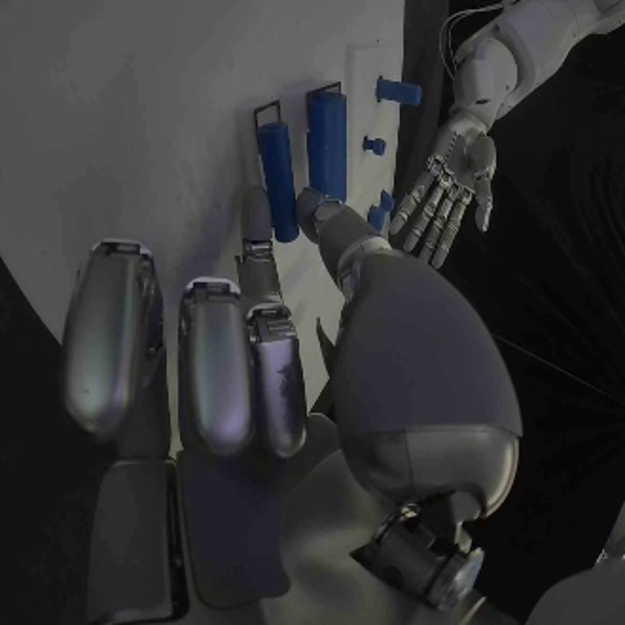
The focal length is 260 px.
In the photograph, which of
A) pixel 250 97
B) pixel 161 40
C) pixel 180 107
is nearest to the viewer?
pixel 161 40

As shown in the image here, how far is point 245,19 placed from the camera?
0.301ft

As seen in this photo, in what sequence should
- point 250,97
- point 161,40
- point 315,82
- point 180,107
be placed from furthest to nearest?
point 315,82 > point 250,97 > point 180,107 > point 161,40

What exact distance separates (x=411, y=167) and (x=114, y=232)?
1.606 ft

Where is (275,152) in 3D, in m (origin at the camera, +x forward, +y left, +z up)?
(0.122, 0.019, 0.067)

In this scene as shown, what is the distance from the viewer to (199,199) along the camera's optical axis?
0.380 ft

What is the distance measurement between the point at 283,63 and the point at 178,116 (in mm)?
74

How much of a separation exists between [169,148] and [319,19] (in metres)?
0.131

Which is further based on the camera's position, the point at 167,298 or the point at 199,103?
the point at 167,298

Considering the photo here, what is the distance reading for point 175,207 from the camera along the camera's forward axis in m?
0.105

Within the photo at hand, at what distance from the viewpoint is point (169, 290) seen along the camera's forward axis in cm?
11.9

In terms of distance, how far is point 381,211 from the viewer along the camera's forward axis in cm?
28.7

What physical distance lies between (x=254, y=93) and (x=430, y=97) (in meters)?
0.509

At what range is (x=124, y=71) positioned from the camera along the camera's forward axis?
62mm

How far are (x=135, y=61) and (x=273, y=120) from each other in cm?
8.5

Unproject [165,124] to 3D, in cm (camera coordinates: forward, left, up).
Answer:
(8.6, 6.4, 6.3)

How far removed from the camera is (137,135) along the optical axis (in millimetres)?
78

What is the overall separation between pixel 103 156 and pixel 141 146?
0.017 metres

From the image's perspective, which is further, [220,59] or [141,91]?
[220,59]

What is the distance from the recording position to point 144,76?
0.228 feet

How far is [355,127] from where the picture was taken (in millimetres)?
210

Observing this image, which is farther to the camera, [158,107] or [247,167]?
[247,167]

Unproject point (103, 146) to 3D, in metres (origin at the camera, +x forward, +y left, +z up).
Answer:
(0.068, 0.080, 0.048)
